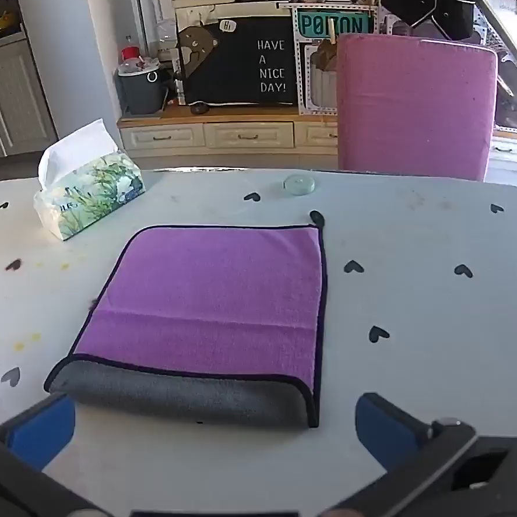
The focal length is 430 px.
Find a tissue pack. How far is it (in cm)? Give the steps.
Location: (97, 188)
Opposite edges: (41, 222), (135, 165)
Apparent size = √((135 - 41)² + (222 - 165)²) = 110 px
Actual size ≈ 18.4 cm
Distance = focal length · actual size / apparent size = 430 · 18.4 / 110 = 71.9 cm
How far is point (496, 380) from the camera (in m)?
0.401
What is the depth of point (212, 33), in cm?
191.9
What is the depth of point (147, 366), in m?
0.470
